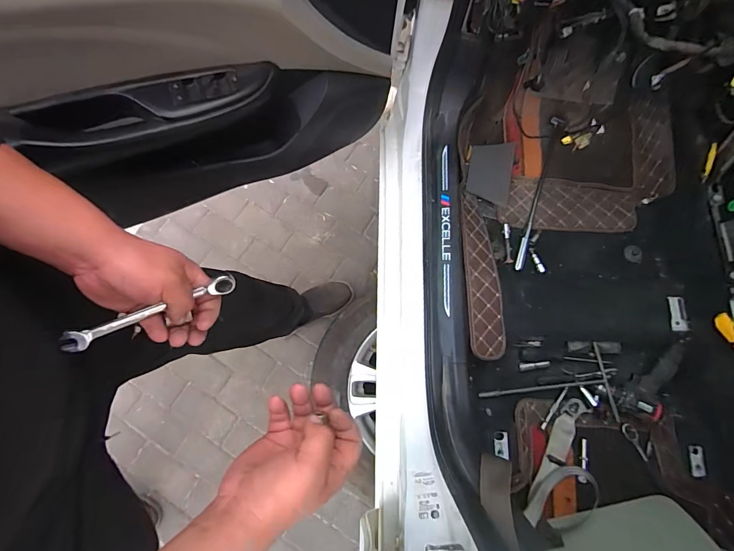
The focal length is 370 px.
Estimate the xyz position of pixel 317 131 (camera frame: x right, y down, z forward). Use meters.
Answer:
(-0.104, -0.301, 0.775)

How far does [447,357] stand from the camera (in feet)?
2.57

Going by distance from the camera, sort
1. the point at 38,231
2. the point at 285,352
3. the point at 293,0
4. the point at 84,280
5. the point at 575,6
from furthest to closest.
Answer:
the point at 285,352
the point at 575,6
the point at 293,0
the point at 84,280
the point at 38,231

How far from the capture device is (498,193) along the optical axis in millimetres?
997

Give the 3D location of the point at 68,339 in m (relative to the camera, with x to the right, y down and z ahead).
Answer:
(-0.315, 0.068, 0.391)

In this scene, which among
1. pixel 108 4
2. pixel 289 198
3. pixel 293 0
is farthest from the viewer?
pixel 289 198

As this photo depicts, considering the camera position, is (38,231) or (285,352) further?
(285,352)

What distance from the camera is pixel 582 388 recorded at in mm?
887

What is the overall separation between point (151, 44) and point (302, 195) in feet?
2.64

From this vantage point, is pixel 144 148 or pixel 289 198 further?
pixel 289 198

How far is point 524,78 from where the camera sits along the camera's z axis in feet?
2.57

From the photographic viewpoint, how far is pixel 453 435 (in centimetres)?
67.3

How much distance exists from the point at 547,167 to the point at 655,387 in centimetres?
59.9

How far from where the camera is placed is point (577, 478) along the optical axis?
82.1 cm

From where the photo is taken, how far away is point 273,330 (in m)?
0.96

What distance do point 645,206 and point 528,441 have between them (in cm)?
67.6

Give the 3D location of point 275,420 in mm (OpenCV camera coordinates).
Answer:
(-98, 154, 397)

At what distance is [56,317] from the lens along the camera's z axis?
385 mm

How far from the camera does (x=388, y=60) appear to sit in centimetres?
71.2

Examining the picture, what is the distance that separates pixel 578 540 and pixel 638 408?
31.3cm

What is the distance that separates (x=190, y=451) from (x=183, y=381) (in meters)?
0.21

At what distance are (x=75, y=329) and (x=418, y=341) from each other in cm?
73.9

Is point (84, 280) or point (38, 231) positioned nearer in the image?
point (38, 231)
